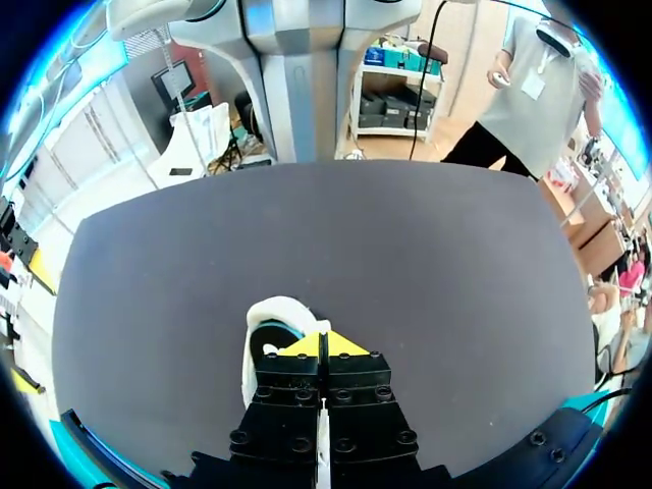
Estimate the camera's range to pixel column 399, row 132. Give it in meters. 1.685
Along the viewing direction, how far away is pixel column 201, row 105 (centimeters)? 136.4
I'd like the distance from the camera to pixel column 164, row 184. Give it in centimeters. 105.9
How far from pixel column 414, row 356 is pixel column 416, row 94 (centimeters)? 198.2
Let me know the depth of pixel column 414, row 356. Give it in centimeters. 24.3
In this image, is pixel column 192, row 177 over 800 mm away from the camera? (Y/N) Y
